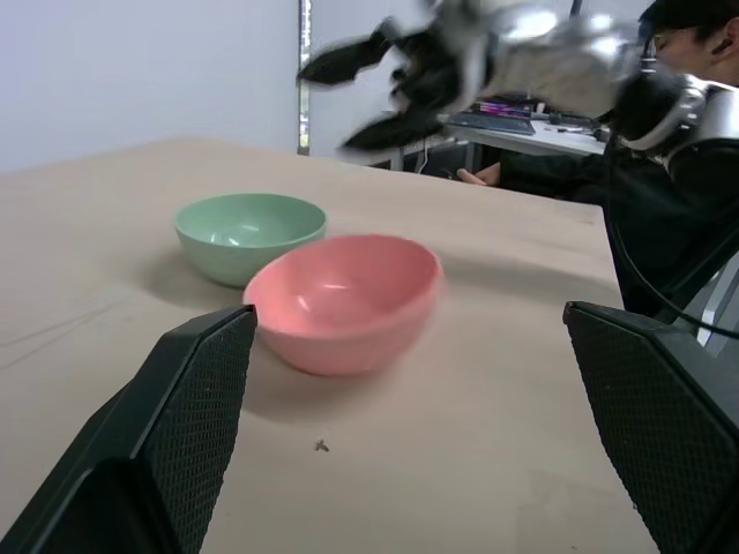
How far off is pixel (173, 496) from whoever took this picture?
~0.062 m

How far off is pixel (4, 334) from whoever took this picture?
~0.315 m

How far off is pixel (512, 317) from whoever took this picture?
~0.368 m

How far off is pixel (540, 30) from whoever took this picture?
~0.324 m

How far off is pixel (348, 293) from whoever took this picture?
~0.366 m

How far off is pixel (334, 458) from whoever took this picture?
~0.236 m

